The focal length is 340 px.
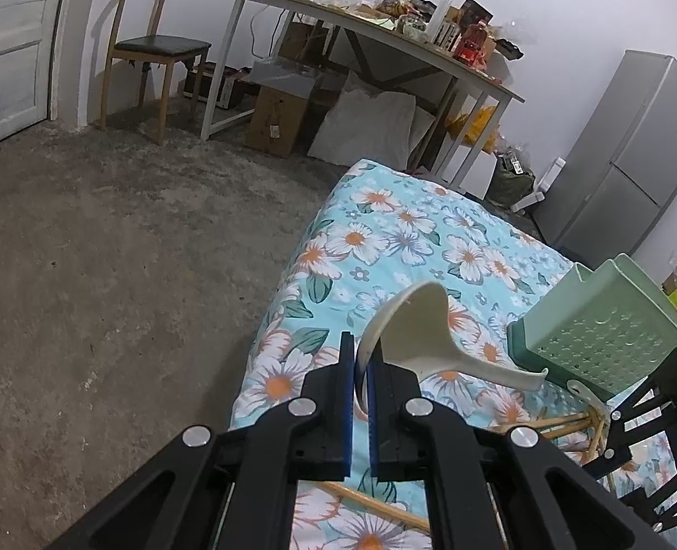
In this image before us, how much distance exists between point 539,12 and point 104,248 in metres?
2.67

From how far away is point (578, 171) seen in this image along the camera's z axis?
1757 mm

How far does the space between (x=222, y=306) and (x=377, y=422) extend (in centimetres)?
80.5

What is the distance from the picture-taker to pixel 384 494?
167 millimetres

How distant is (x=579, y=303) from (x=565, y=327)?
0.093 ft

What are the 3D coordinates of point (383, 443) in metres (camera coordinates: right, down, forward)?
(0.010, 0.040, 0.072)

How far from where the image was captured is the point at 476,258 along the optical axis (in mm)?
372

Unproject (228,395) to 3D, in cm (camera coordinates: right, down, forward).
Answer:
(-23.6, 25.8, 66.4)

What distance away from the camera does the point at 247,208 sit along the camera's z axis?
1139mm

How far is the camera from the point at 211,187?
3.752ft

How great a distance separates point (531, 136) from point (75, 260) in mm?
2610

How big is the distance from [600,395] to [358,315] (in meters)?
0.32

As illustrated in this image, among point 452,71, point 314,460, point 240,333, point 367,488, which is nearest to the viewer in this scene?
point 314,460

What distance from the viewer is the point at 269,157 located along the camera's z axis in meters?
1.44

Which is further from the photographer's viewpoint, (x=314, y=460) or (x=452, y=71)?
(x=452, y=71)

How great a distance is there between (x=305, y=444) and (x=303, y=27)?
2048 millimetres

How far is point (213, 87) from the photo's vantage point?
47.71 inches

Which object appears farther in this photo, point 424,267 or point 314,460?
point 424,267

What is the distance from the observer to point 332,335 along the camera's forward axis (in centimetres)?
23.8

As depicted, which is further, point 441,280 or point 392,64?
point 392,64

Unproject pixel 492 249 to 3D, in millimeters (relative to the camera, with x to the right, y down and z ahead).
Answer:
(203, -32, 414)

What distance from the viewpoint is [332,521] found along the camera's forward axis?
146 mm

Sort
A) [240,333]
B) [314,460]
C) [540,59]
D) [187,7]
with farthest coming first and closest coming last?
1. [540,59]
2. [187,7]
3. [240,333]
4. [314,460]
